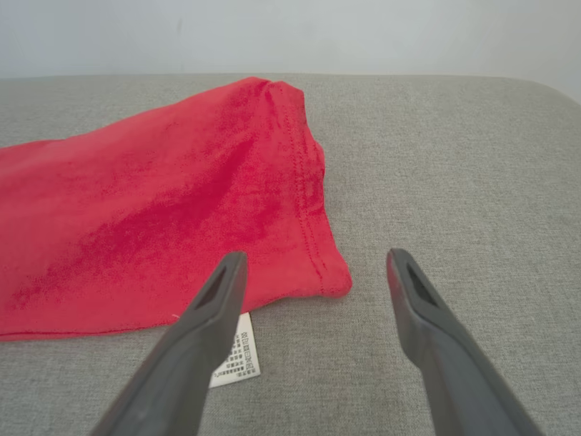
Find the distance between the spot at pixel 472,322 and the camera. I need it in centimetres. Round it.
18
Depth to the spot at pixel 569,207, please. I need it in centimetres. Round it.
24
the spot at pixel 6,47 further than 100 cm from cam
No.
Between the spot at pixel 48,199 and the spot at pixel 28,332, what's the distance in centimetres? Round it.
7
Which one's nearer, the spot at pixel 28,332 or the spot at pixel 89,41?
spot at pixel 28,332
